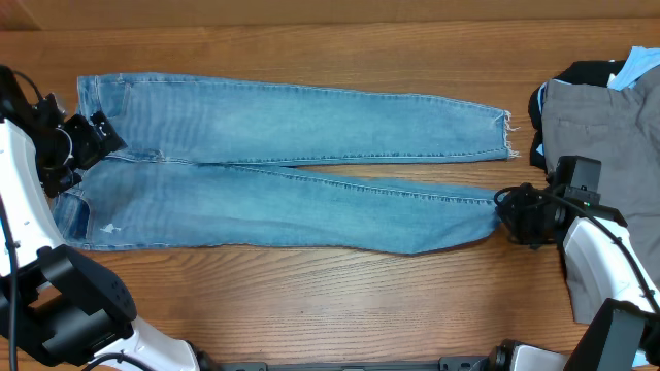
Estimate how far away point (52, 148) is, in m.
0.622
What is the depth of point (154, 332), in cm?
60.9
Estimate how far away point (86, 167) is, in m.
0.695
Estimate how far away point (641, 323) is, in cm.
42.5
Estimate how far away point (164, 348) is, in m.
0.610
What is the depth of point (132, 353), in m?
0.539
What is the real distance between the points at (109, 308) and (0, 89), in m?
0.286
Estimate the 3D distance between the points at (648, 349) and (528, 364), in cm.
19.8
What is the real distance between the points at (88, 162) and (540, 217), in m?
0.683
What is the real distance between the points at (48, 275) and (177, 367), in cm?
26.8
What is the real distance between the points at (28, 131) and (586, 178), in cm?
72.9
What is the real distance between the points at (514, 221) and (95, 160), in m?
0.669
